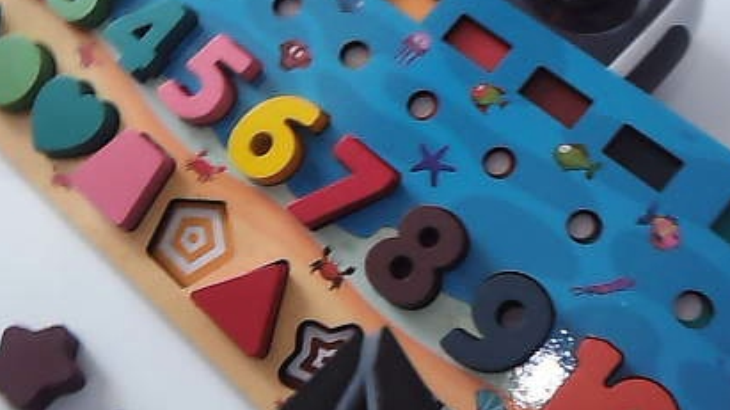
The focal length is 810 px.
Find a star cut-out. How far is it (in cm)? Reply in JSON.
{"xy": [31, 370], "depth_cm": 29.5}
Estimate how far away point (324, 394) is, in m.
0.113
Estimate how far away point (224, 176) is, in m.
0.320
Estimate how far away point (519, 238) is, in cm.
28.8
